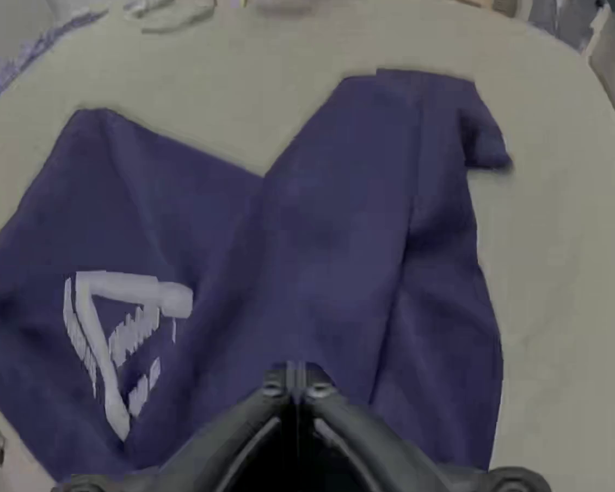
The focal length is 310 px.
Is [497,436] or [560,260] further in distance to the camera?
[560,260]

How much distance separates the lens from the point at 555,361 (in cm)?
22.1

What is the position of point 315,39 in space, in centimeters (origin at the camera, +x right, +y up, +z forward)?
(1.9, 38.8, 49.9)

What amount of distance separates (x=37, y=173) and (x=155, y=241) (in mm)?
301

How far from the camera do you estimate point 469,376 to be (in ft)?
0.723

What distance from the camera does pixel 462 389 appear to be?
215mm

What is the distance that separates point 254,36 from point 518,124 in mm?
508

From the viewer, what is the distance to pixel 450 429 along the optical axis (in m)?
0.194

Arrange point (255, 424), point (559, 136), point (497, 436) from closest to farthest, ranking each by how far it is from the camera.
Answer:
point (255, 424) → point (497, 436) → point (559, 136)

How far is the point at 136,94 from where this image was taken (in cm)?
42.8

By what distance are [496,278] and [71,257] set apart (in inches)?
16.79

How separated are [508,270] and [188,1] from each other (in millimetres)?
1050

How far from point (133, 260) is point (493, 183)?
0.400 meters

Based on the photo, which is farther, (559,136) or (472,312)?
(559,136)

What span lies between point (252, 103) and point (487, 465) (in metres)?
0.483

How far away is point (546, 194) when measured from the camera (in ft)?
1.037

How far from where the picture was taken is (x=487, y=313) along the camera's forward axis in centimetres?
24.5

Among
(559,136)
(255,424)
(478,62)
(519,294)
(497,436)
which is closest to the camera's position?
(255,424)

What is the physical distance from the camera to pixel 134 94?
42.7 centimetres

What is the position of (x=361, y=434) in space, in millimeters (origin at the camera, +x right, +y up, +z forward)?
(13, -46, 66)

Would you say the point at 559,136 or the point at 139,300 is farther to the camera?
the point at 559,136

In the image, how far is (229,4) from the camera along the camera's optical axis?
519 mm

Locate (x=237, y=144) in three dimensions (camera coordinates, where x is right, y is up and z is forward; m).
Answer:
(-0.084, 0.122, 0.353)
